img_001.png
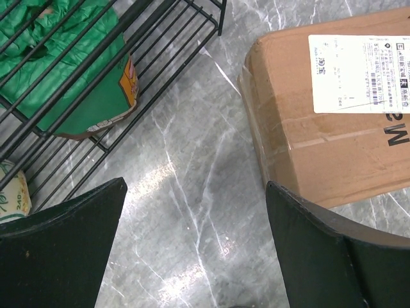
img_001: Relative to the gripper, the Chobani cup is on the left.
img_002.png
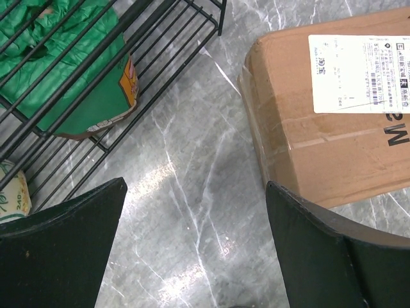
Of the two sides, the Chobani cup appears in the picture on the left.
